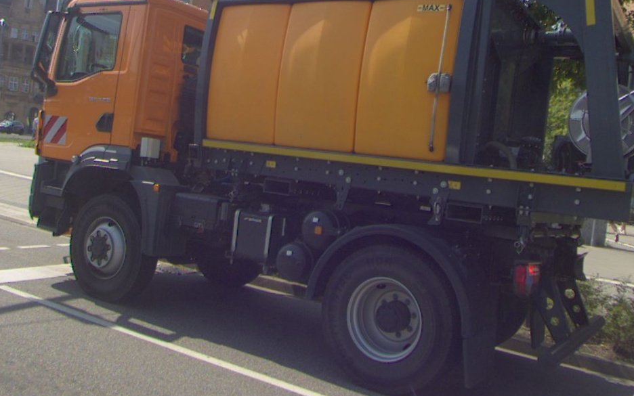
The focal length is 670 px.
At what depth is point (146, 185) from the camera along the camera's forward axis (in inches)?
240

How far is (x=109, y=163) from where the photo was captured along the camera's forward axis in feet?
21.2

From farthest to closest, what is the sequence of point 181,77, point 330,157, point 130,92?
point 181,77 → point 130,92 → point 330,157

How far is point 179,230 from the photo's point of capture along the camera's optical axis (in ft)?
20.4

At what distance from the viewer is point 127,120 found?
6383mm

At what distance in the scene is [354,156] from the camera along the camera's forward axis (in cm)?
508

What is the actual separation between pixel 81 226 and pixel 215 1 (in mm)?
3482

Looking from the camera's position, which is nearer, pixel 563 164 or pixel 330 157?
pixel 330 157

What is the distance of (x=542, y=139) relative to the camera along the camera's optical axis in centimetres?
652

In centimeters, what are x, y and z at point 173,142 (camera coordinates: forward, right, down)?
(681, -149, -55)

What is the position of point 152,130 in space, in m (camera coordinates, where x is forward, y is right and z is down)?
(6.56, -1.65, -0.65)

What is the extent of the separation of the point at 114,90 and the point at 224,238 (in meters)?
1.80

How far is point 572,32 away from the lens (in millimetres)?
5978

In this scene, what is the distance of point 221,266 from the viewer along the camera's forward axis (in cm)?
823

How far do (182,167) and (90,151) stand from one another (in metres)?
0.93

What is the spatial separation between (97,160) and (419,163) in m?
3.38

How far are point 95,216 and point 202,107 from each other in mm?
1507

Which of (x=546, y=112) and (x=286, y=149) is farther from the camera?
(x=546, y=112)

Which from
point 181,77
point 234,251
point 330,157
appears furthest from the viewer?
point 234,251

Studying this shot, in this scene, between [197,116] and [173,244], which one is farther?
[197,116]

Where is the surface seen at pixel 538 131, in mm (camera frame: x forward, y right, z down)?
(6574, 2136, -621)

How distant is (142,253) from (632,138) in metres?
4.14

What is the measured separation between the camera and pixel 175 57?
22.1ft
